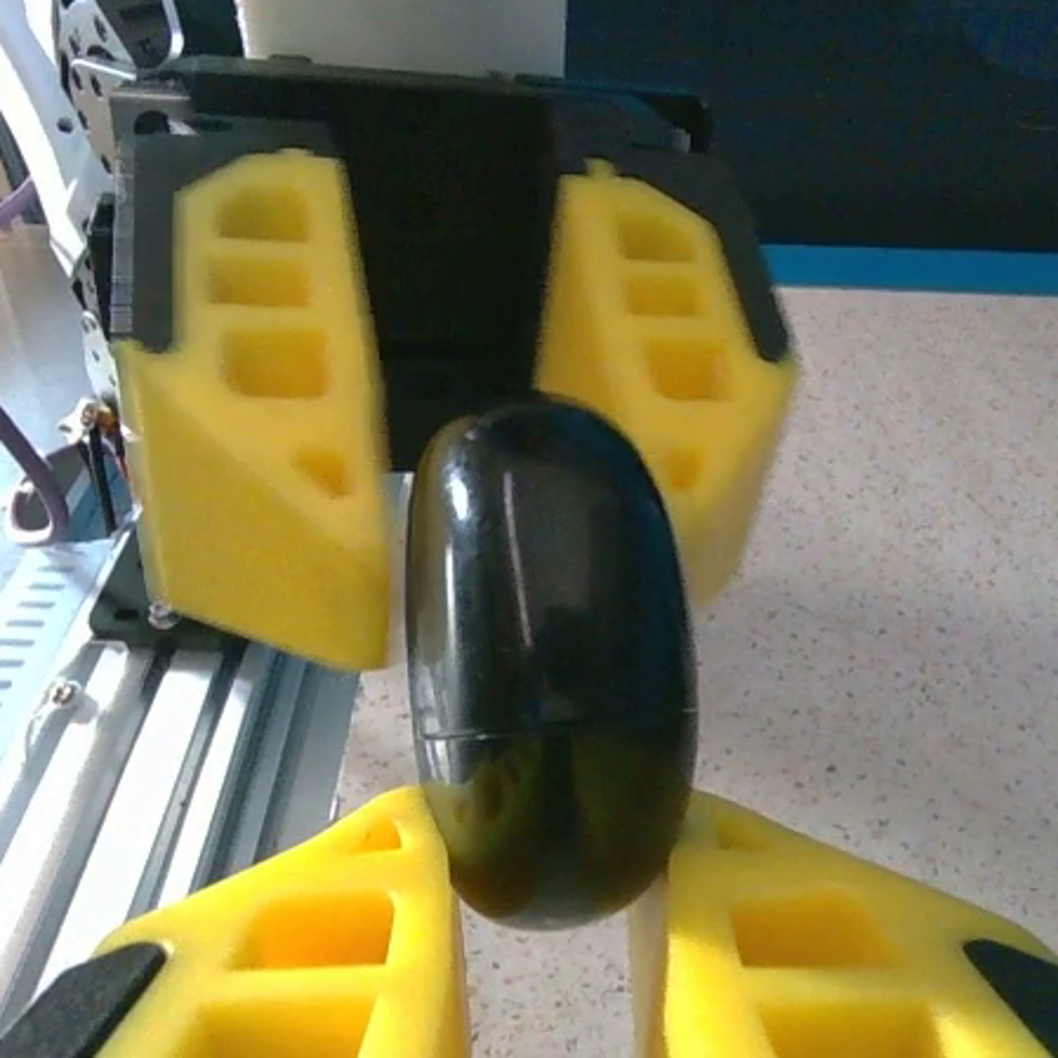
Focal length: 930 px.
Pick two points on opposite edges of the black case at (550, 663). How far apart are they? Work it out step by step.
True size ~ 4.2 cm
Edges: (530, 397), (571, 925)
Apparent size = sqrt((571 - 530)**2 + (925 - 397)**2) = 530 px
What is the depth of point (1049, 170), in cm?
67.1
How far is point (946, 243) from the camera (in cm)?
71.2
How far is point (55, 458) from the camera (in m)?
0.472
